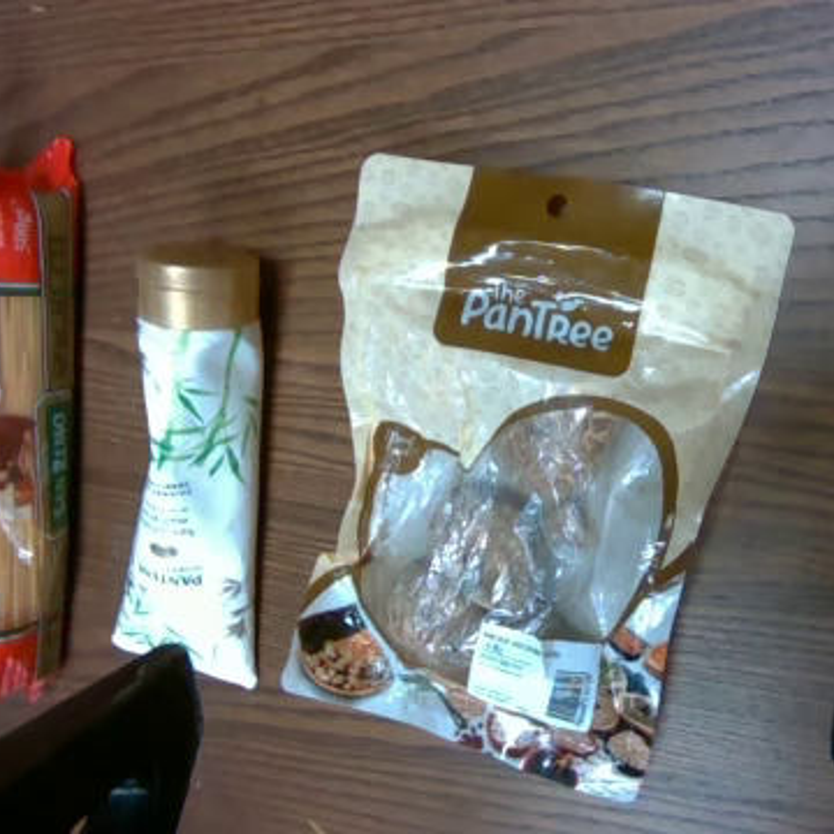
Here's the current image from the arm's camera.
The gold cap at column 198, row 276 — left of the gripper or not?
Yes
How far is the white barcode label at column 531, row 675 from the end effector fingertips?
~201 millimeters
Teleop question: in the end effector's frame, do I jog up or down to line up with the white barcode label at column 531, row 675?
Down
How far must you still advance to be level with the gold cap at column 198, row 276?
~214 millimeters
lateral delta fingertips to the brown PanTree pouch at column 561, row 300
16 millimeters right
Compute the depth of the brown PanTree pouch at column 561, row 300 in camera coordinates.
~260 millimeters
